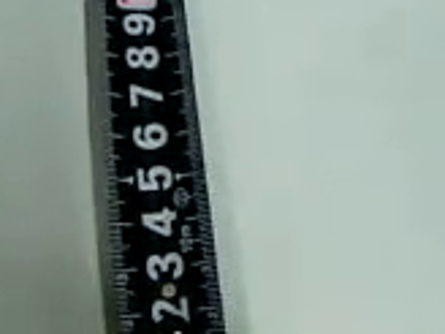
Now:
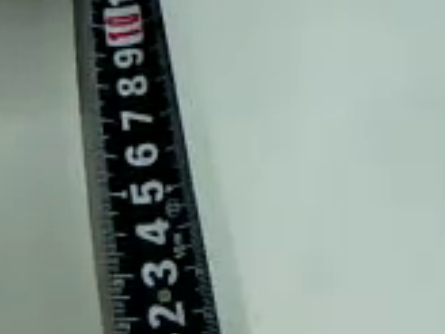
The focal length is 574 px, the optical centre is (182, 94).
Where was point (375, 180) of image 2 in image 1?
out of view
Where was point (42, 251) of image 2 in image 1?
out of view
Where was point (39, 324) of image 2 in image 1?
out of view
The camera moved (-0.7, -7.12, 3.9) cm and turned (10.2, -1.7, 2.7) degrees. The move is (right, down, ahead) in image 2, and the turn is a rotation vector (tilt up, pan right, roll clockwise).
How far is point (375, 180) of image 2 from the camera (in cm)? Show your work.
Match in image 1: out of view, so can't triangulate
Depth ≈ 14.7 cm
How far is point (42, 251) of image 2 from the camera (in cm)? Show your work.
Match in image 1: out of view, so can't triangulate
Depth ≈ 14.3 cm
